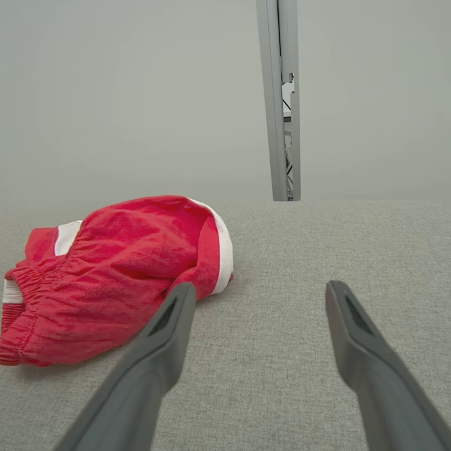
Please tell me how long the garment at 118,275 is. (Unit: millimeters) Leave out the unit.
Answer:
176
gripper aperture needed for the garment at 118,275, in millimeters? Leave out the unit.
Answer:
97
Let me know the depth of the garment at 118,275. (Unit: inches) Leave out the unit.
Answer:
8.3
